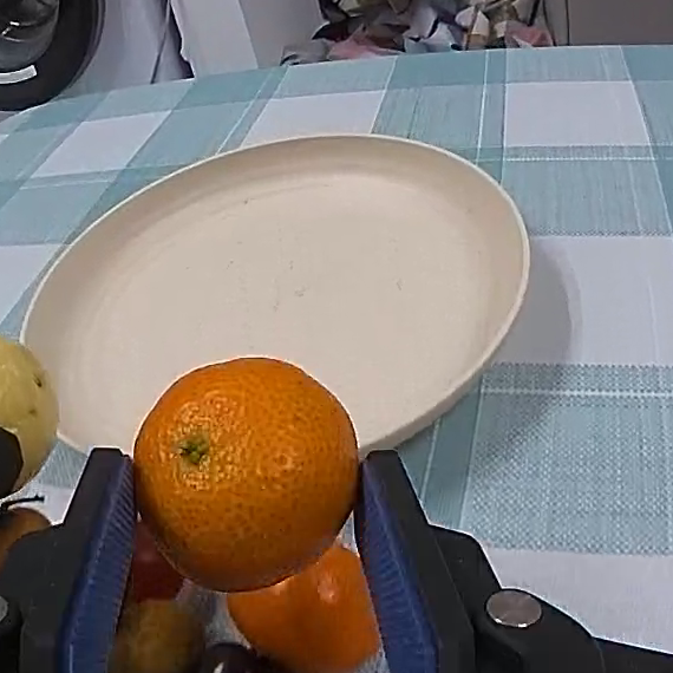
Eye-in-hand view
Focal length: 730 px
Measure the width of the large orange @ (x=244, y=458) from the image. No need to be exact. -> 4 centimeters.
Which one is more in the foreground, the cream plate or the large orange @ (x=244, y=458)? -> The large orange.
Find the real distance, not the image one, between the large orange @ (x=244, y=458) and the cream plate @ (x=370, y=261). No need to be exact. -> 19 centimeters.
